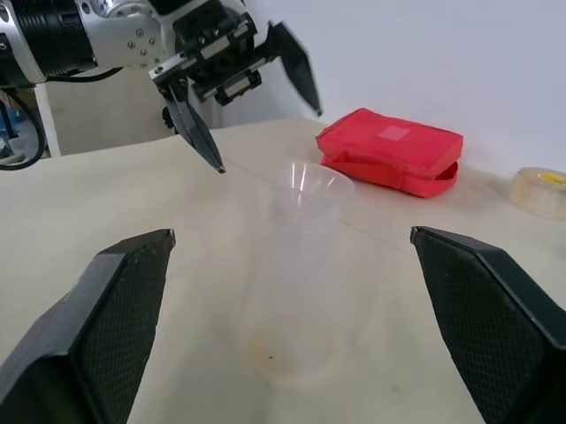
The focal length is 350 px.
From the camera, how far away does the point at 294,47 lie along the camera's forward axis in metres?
0.266

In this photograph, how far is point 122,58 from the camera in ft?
0.949

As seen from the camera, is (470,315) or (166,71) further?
(166,71)

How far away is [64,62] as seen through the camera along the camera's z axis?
0.276 metres

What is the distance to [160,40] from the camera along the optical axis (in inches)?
11.28

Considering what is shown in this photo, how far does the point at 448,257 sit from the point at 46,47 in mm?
314

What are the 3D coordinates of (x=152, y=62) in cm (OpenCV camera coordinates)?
(-10.4, -12.5, 29.4)

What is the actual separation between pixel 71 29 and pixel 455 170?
0.588m

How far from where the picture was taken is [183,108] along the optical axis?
0.277 meters

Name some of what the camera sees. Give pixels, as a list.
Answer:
- funnel (309, 181)

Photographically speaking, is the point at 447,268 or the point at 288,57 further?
the point at 288,57

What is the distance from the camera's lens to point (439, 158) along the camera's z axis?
0.581 meters

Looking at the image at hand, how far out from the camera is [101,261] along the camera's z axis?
0.241ft

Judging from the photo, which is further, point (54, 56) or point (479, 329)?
point (54, 56)

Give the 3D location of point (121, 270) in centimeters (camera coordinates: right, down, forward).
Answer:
(-3.1, 1.2, 7.0)

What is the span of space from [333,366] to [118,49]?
30.7cm

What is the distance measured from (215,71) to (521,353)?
10.94 inches

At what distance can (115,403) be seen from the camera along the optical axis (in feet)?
0.212
